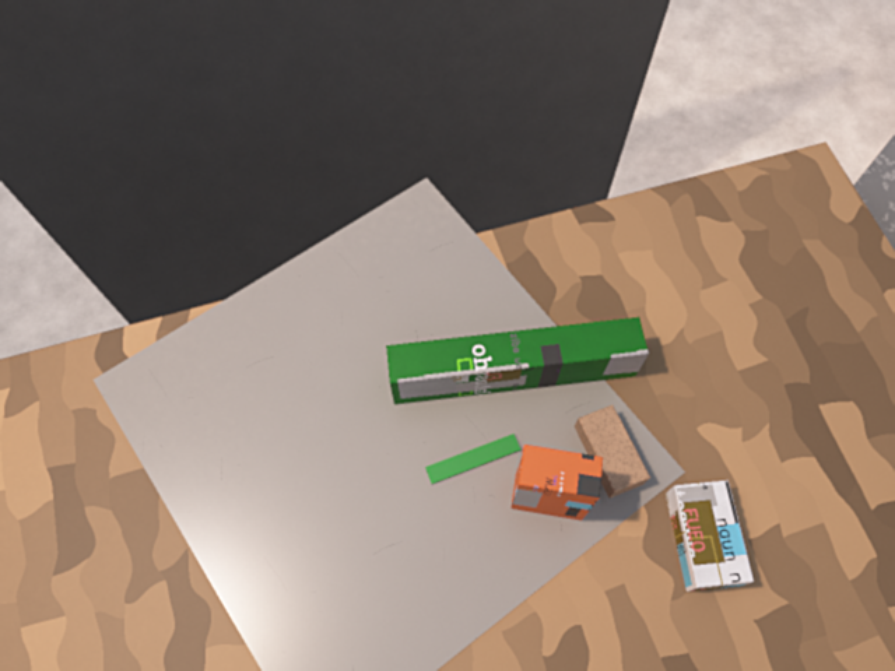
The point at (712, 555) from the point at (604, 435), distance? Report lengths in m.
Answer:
0.111
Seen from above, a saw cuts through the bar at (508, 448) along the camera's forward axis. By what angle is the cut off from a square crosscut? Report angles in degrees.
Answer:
21
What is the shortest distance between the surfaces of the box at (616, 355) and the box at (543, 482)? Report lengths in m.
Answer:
0.066
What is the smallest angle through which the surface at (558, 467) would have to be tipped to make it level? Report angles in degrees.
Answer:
0
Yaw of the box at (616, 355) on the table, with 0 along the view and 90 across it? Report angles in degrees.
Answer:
84
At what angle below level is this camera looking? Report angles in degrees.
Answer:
66
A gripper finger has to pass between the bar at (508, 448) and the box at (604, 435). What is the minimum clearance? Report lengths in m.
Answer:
0.047
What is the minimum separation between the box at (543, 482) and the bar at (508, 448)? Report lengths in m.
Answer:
0.015
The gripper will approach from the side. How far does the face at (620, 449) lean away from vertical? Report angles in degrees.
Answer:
90
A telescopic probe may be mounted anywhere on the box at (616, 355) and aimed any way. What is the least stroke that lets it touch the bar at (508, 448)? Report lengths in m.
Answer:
0.036
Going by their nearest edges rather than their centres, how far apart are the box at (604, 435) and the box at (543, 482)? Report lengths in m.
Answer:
0.012
